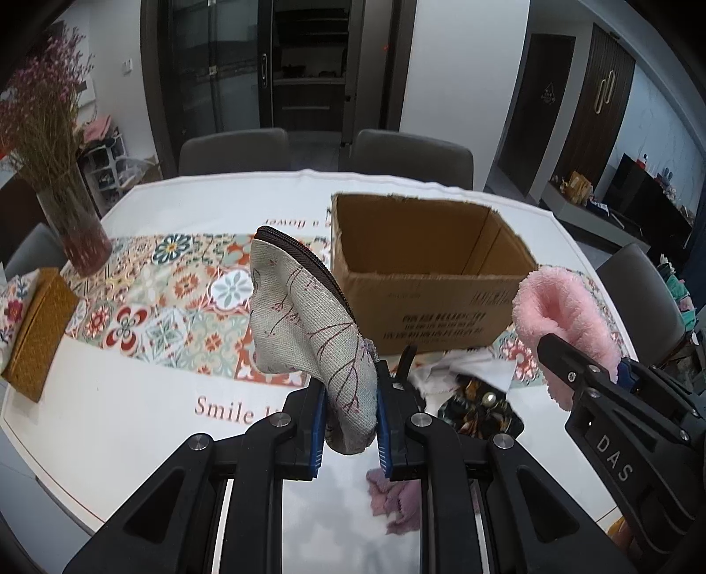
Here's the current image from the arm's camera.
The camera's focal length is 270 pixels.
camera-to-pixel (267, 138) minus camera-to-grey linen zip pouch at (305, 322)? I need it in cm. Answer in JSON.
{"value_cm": 55.9}
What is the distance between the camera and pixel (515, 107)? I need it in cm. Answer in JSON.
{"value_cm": 236.5}
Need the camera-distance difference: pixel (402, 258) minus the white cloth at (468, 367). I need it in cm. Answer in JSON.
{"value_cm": 10.6}
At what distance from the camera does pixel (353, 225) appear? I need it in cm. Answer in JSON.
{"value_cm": 35.6}
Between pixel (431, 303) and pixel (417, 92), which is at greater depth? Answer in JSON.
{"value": "pixel (417, 92)"}
